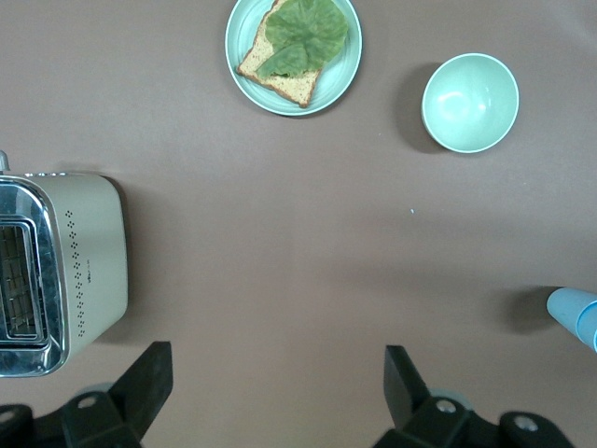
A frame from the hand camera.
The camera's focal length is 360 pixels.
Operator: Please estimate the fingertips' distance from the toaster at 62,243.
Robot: 15.3 in.
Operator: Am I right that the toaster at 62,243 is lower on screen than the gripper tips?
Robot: No.
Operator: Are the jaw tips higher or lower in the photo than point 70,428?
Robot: Higher.
